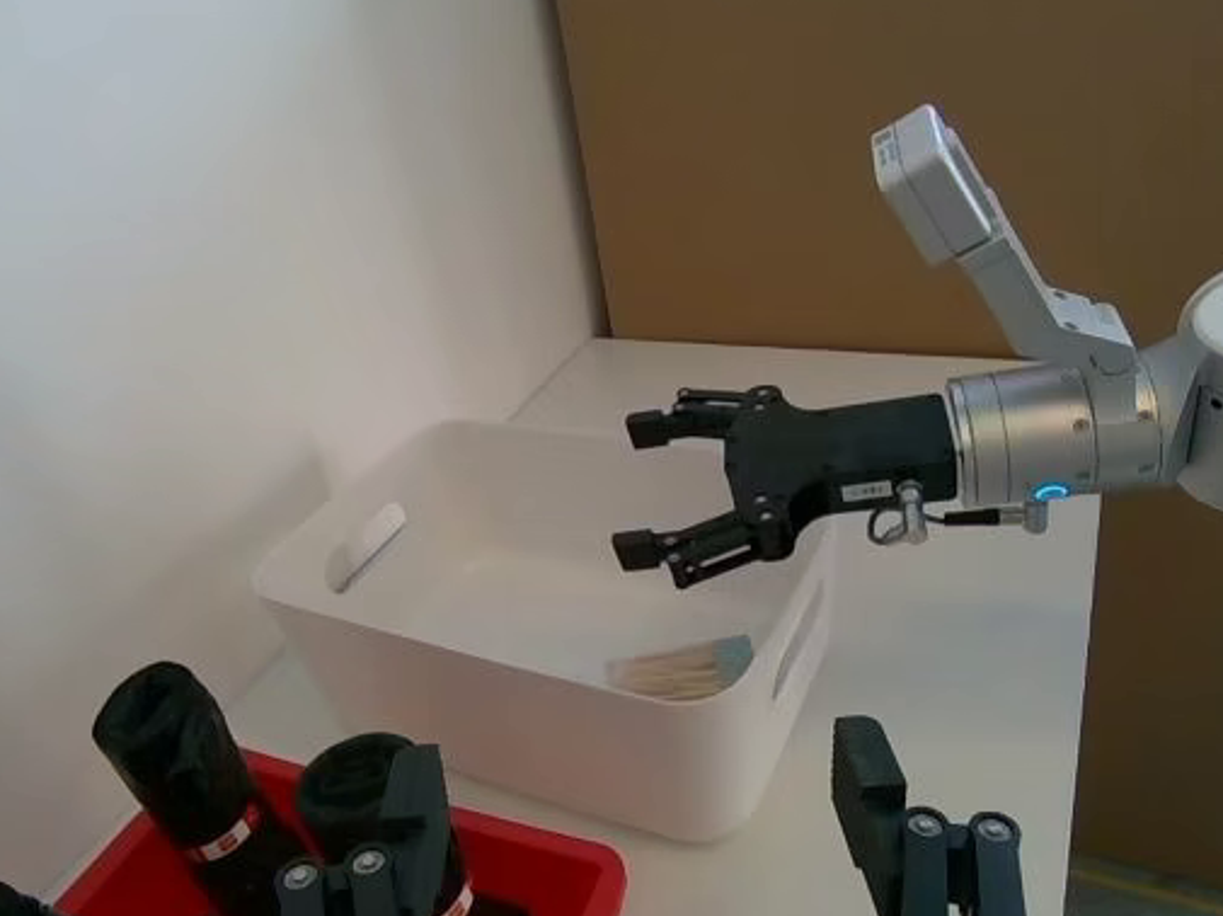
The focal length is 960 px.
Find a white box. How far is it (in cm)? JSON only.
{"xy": [512, 679], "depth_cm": 44.7}
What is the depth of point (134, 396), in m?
0.539
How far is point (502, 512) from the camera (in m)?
0.673
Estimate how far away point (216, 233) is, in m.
0.576
